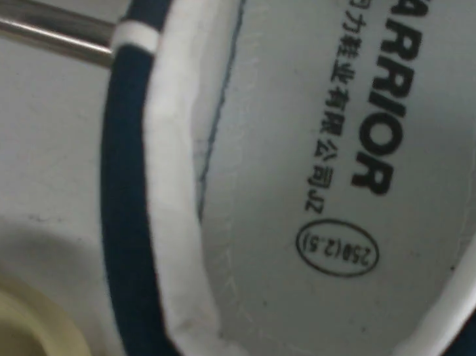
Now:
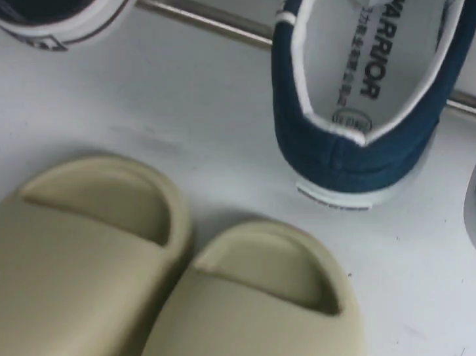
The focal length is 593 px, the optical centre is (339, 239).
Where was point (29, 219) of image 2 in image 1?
out of view
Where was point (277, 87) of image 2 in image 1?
[102, 246]
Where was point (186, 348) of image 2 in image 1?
out of view
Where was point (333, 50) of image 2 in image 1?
[291, 96]
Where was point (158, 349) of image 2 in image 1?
out of view
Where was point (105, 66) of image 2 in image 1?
out of view
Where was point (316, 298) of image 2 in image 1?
out of view
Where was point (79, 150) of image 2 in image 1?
out of view
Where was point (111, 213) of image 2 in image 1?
out of view
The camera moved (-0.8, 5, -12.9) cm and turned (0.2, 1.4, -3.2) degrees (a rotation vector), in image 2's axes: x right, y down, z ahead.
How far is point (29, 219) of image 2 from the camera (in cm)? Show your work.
Same point in image 1: out of view, so can't triangulate
Depth by eye ≈ 29.2 cm
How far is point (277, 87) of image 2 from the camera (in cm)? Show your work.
Same point in image 1: (102, 246)
Lens distortion: small
Corrected for the turn = (102, 246) rotated by (-0.2, -1.4, 3.2) degrees = (85, 234)
Shift in x = 85 - 277 = -192 px
Pixels from centre = 85 - 339 = -254 px
Depth = (focal length · move right - pixels from centre · move ahead) / shift = (593 · (-0.8) - (-254) · (-12.9)) / (-192) = (-474.4 - 3276.6) / (-192) = -3751 / (-192) = 19.5 cm
